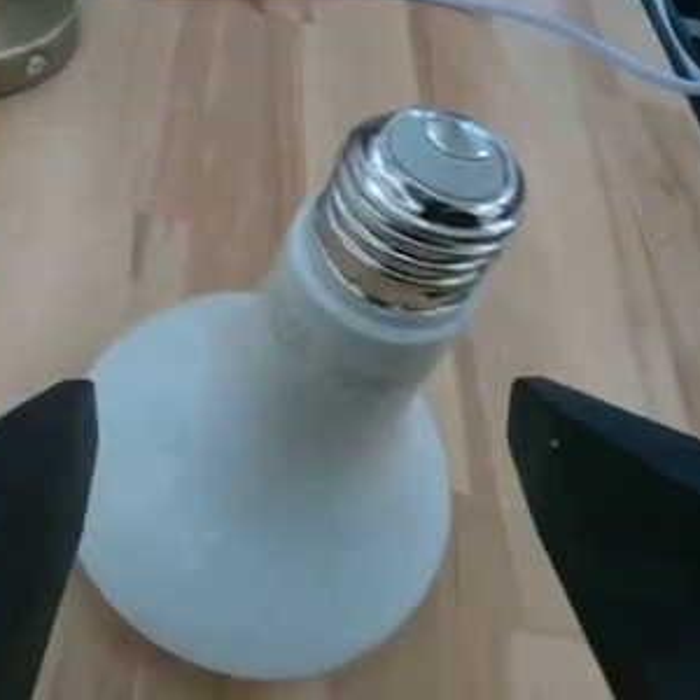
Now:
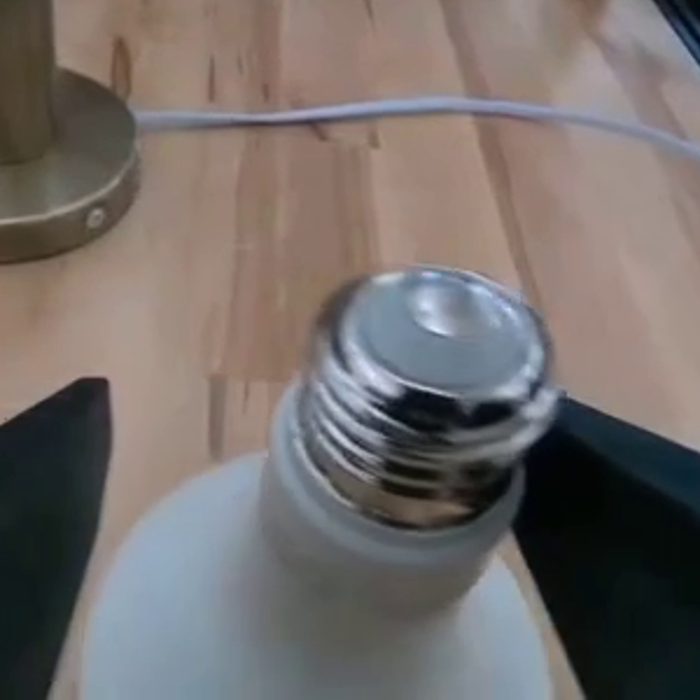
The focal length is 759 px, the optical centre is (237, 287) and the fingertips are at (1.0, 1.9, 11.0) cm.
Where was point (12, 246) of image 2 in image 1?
out of view
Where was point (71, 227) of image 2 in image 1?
[11, 71]
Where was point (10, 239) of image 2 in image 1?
out of view
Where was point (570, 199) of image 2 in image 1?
[485, 84]
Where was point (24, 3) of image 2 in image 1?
out of view
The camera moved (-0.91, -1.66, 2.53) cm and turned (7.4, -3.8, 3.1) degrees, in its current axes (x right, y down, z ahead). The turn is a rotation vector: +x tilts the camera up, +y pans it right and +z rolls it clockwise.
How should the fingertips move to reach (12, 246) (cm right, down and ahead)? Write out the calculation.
In image 1: out of view, so can't triangulate
Depth by eye ≈ 24.2 cm
Right of the camera = (x - centre x) · depth / focal length = (12 - 237) · 24.2 / 759 = -7.2 cm
Down from the camera = (y - centre y) · depth / focal length = (246 - 287) · 24.2 / 759 = -1.3 cm
From the fingertips = (right, down, depth) - fingertips = (-7.2, -1.3, 24.2) - (1.0, 1.9, 11.0) = (-8.2, -3.2, 13.2) cm
Between the fingers? no
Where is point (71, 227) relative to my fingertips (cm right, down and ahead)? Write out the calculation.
In image 1: (11, 71)
Lens distortion: small
With the camera's turn undone = (11, 71) rotated by (-7.4, 3.8, -3.1) degrees = (62, 187)
Parallax in y = 187 - 227 = -40 px
Pixels from centre = 187 - 287 = -100 px
Depth = (focal length · move down - pixels from centre · move ahead) / parallax = (759 · (-1.66) - (-100) · 2.53) / (-40) = (-1259.94 - (-253)) / (-40) = -1006.94 / (-40) = 25.2 cm
Right of the camera = (x - centre x) · depth / focal length = (71 - 237) · 25.2 / 759 = -5.5 cm
Down from the camera = (y - centre y) · depth / focal length = (227 - 287) · 25.2 / 759 = -2.0 cm
From the fingertips = (right, down, depth) - fingertips = (-5.5, -2.0, 25.2) - (1.0, 1.9, 11.0) = (-6.5, -3.9, 14.2) cm
Between the fingers? no
